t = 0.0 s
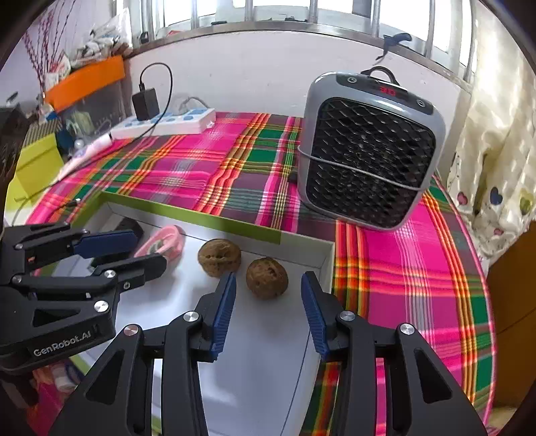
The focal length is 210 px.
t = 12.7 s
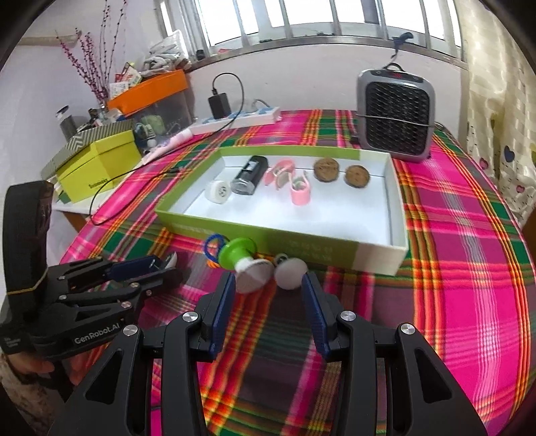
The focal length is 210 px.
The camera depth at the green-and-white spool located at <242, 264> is 15 cm.
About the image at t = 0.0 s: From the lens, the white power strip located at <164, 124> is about 32 cm away.
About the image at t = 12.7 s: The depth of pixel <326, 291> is 15 cm.
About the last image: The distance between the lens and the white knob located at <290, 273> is 14 cm.
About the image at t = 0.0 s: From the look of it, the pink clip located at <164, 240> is 15 cm from the camera.
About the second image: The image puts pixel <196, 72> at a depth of 53 cm.
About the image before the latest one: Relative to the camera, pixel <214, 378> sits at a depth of 10 cm.
